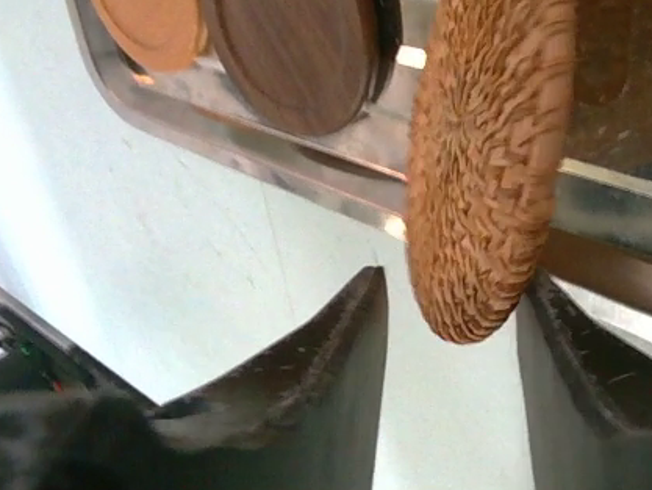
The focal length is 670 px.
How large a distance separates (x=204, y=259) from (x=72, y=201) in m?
0.154

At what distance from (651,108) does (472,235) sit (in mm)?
68

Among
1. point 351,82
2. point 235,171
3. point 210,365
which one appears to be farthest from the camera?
point 210,365

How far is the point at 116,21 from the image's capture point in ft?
1.079

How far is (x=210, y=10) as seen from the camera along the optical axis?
26.9 cm

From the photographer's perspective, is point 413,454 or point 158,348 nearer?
point 413,454

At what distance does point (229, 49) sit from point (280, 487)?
0.232 meters

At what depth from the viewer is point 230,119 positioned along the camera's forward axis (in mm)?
311

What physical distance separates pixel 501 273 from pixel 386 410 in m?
0.214

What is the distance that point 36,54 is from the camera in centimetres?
43.0

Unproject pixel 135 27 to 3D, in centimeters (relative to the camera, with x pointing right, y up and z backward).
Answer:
(-8.4, 9.9, -31.9)

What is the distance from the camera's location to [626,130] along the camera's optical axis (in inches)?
6.67

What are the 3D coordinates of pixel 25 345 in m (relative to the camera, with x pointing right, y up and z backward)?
(-0.288, -0.096, -0.732)

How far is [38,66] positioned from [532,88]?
39.4cm

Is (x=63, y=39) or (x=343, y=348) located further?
(x=63, y=39)

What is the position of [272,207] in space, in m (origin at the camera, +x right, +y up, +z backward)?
(-0.023, 0.018, -0.320)

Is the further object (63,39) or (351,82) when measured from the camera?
(63,39)

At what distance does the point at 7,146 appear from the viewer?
1.799 ft

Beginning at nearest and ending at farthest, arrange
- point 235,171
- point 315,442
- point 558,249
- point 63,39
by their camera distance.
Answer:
point 315,442, point 558,249, point 235,171, point 63,39

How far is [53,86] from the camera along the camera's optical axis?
435mm

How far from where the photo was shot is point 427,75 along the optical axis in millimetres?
171

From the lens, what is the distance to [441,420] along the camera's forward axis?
0.980ft

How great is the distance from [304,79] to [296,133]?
1.41 inches
